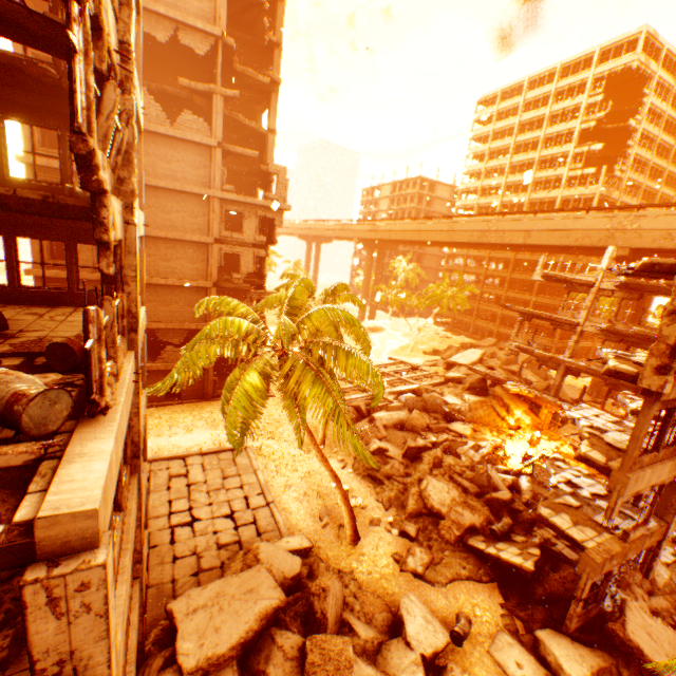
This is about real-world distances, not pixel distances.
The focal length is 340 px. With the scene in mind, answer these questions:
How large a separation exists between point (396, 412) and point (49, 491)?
24.1 meters

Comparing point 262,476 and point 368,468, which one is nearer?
point 262,476

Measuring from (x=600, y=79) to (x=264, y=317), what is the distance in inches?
2195

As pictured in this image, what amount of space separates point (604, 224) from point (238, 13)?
111 feet

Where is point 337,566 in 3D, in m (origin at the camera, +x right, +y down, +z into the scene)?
(-0.02, 9.22, 13.62)

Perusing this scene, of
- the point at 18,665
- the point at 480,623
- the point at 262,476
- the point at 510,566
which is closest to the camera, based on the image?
the point at 18,665

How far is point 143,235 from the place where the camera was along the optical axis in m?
10.0

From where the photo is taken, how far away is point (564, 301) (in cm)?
2662

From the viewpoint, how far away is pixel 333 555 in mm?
14133

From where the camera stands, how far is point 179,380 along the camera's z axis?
12.5 m

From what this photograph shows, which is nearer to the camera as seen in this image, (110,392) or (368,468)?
(110,392)

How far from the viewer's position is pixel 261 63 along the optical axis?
29.4m

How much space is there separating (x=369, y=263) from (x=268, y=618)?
6637 centimetres

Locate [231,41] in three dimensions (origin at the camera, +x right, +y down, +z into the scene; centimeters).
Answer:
(-682, -1902, 2170)

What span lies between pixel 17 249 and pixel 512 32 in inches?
500

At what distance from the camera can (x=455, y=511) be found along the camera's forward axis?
15.9 meters

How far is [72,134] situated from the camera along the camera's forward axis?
348 cm

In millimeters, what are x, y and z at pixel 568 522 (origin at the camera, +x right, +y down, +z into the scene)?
(8098, 6467, 11859)

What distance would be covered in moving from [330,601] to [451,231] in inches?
1805

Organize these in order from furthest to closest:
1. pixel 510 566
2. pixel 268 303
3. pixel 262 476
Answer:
pixel 268 303, pixel 262 476, pixel 510 566

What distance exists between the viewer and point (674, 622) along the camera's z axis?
12.1m

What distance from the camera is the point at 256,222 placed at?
25094 millimetres

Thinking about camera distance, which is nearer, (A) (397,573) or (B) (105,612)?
(B) (105,612)
